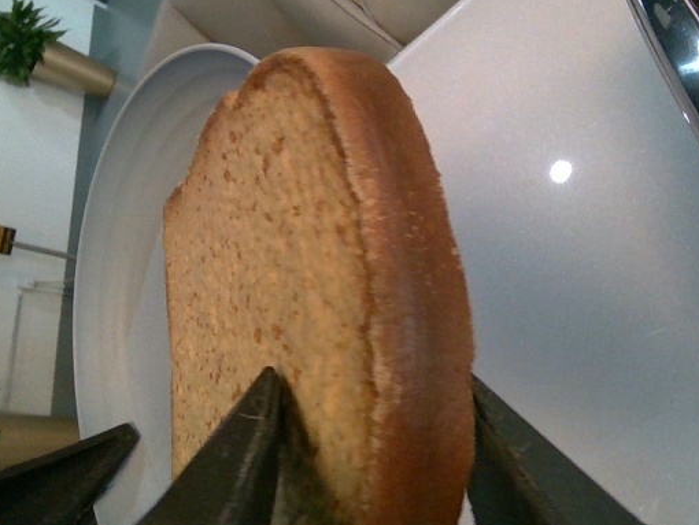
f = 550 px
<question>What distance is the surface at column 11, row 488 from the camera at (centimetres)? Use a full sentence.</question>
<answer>Seen from the camera, the surface at column 11, row 488 lies at a depth of 23.3 centimetres.</answer>
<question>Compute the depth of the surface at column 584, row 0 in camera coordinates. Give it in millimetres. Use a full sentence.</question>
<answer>From the viewpoint of this photo, the surface at column 584, row 0 is 483 millimetres away.</answer>
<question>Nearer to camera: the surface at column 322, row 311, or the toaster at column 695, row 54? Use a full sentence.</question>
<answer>Comparing the surface at column 322, row 311 and the toaster at column 695, row 54, the smaller distance from the camera belongs to the surface at column 322, row 311.</answer>
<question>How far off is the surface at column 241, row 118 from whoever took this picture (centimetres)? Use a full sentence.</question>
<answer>The surface at column 241, row 118 is at a depth of 12.5 centimetres.</answer>
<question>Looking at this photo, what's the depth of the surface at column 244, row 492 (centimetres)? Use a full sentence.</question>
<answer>The distance between the lens and the surface at column 244, row 492 is 6.9 centimetres.</answer>
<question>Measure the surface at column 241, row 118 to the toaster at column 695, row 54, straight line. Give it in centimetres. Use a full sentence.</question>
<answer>The straight-line distance between the surface at column 241, row 118 and the toaster at column 695, row 54 is 18.5 centimetres.</answer>
